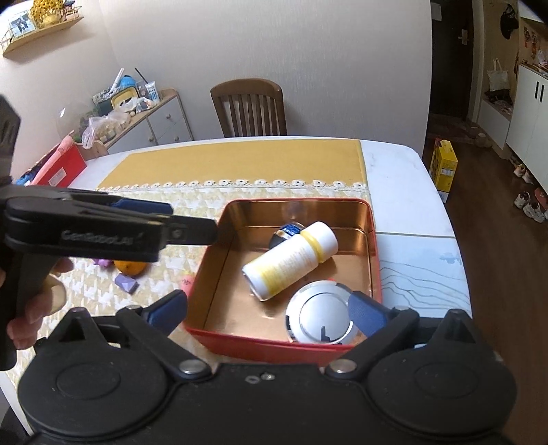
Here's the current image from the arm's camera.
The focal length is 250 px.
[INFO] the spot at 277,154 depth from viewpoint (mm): 517
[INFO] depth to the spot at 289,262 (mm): 266
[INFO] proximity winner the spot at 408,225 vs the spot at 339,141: spot at 408,225
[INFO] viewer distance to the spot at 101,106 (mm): 912
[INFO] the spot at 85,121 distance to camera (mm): 860
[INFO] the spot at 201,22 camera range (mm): 871
